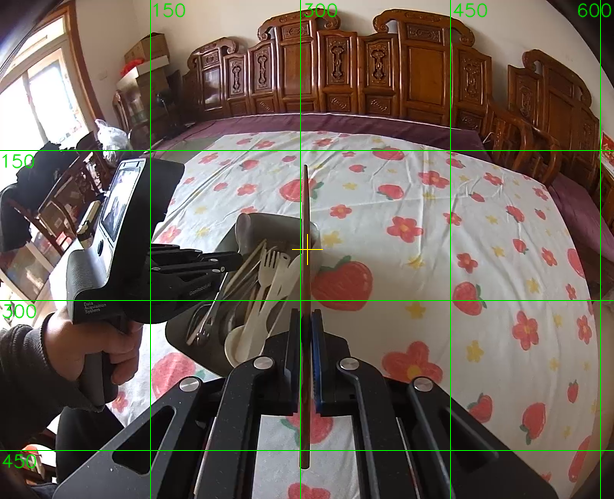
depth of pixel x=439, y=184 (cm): 40.4
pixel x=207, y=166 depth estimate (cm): 59.0
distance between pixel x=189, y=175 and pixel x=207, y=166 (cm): 5.7
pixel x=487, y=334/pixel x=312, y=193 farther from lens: pixel x=312, y=193
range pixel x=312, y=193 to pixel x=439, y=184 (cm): 25.8
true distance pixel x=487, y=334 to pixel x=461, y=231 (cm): 17.7
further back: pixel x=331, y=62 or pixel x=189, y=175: pixel x=331, y=62
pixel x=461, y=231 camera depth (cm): 32.1
